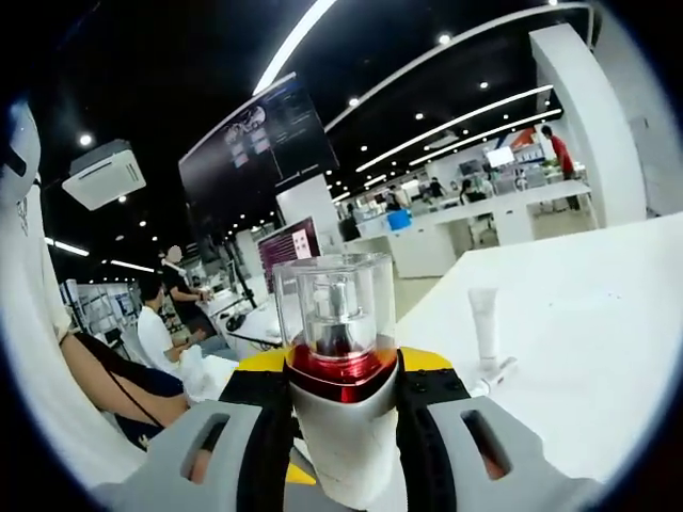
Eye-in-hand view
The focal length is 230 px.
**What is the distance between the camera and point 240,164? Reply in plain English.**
It's about 2.1 feet away.

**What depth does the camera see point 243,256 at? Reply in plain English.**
It's 16.7 feet away.

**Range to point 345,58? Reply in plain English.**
Its depth is about 5.8 feet.

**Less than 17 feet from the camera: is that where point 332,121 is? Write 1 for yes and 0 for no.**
1

